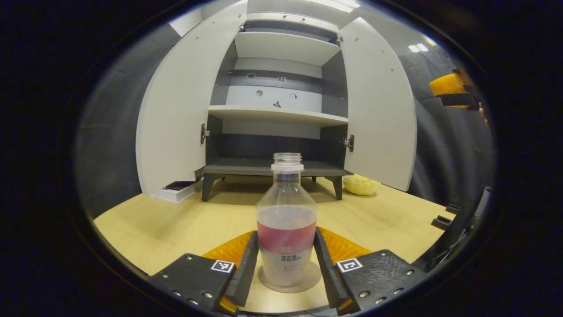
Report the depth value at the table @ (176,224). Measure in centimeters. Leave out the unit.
24.8

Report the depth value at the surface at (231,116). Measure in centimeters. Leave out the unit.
44.7

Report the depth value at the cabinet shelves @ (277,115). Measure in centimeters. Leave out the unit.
41.6

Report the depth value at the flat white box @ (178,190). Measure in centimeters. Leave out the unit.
37.4

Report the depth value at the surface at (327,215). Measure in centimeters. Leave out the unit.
37.5

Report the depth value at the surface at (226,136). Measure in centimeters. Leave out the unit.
55.7

